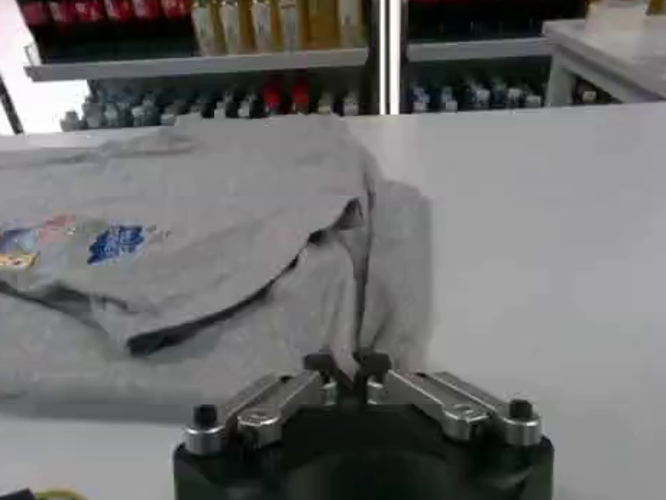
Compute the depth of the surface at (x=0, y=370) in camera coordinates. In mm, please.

239 millimeters

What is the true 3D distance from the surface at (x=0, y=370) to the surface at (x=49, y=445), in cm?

6.1 centimeters

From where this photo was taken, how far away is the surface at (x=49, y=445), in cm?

20.5 centimeters

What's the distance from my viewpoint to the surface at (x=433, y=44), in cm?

117.8 centimeters

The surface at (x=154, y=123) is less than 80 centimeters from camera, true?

no

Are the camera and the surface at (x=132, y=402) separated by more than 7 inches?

yes

